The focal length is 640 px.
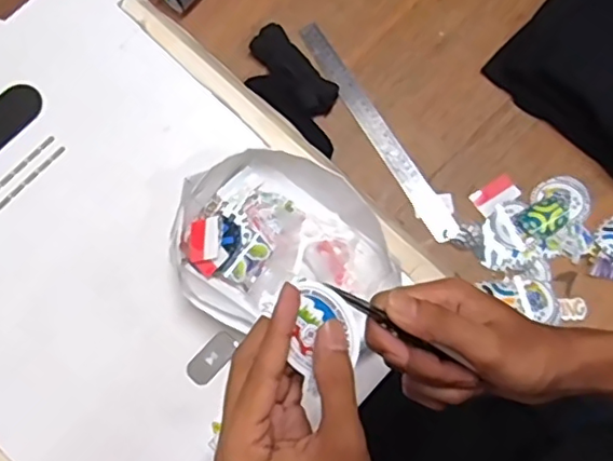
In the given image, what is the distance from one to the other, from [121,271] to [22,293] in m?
0.091

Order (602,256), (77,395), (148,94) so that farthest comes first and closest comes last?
(602,256) → (148,94) → (77,395)

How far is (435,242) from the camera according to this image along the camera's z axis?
2.458ft

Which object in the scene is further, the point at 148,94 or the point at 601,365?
the point at 148,94

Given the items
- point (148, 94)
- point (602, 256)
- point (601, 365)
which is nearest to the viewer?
point (601, 365)

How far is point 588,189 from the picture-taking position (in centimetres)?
75.8

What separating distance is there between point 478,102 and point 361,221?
0.305m

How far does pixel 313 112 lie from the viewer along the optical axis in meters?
0.777

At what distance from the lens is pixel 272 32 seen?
0.791 metres

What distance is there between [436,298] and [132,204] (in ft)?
1.071

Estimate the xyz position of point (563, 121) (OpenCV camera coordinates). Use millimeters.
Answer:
(309, -131, 757)

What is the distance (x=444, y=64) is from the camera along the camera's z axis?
0.793 meters

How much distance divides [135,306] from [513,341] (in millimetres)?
345

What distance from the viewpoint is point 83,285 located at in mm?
578

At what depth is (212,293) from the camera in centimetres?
53.3

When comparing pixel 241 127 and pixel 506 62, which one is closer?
pixel 241 127

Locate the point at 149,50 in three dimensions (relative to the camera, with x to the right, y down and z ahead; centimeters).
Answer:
(-15.3, -17.6, 62.3)

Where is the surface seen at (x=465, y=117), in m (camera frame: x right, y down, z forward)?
(0.196, -0.139, 0.776)

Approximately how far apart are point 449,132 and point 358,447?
1.724 ft

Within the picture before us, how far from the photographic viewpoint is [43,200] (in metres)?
0.595

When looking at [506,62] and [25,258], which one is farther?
[506,62]

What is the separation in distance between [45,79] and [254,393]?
17.01 inches

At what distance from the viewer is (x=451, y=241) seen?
0.750 m
